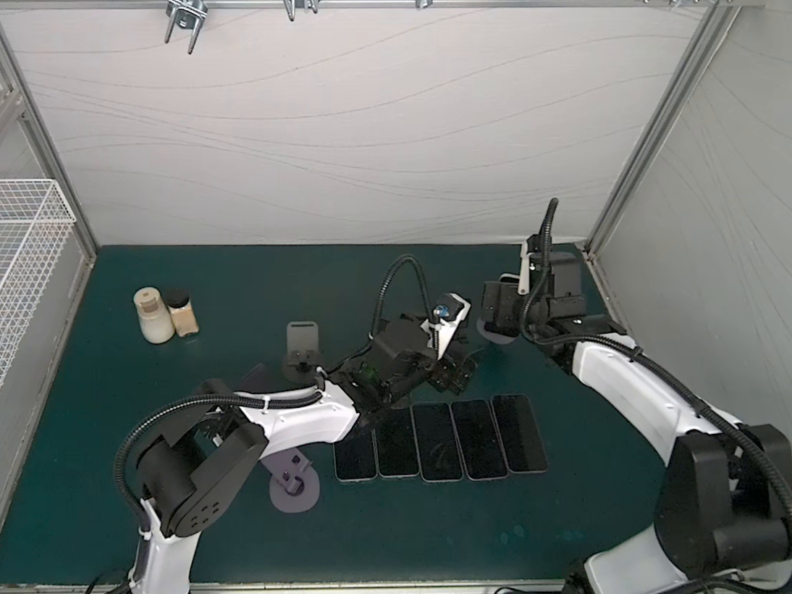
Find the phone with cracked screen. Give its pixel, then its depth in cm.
(475, 423), 95.3 cm
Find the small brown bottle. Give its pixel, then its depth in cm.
(180, 306), 101.0 cm
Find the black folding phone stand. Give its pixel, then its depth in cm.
(391, 340), 67.6 cm
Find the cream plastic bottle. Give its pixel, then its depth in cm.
(157, 326), 105.3 cm
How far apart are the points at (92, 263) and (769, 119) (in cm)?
131.4
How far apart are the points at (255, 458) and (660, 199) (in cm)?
97.8
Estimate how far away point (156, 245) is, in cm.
127.9
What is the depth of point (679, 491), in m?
0.474
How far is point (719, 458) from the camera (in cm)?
45.2
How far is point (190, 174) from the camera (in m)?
1.109
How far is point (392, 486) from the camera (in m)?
0.886
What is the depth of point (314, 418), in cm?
59.8
